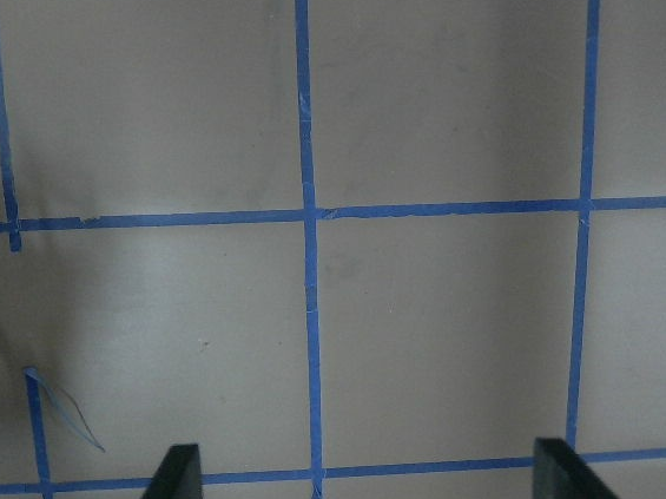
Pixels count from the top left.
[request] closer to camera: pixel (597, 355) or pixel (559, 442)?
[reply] Pixel (559, 442) is nearer.
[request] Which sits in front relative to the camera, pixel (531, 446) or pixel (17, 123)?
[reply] Pixel (17, 123) is closest.
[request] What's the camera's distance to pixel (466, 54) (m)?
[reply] Approximately 0.452 m.
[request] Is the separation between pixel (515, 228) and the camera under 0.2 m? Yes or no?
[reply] No.
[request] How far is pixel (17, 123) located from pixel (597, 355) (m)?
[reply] Best guess: 0.539 m.
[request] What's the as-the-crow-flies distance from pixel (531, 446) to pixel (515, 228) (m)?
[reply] I'd say 0.208 m.
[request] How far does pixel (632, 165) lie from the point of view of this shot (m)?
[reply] Approximately 0.476 m.
